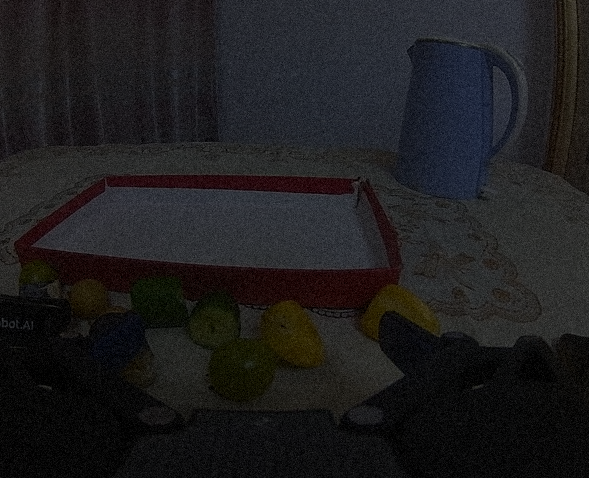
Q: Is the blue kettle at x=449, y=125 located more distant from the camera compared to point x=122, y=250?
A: Yes
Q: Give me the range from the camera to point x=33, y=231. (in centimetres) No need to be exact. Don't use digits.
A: Twenty-six centimetres
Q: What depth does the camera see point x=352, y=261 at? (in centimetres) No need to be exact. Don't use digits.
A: Thirty-one centimetres
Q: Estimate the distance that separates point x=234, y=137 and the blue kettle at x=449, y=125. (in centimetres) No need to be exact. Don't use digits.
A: One hundred ten centimetres
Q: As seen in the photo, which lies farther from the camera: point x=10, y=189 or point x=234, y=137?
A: Point x=234, y=137
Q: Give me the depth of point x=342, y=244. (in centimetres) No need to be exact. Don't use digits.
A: Thirty-three centimetres
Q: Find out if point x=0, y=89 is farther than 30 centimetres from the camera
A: Yes
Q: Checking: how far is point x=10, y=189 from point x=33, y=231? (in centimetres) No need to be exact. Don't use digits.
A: Thirty-one centimetres
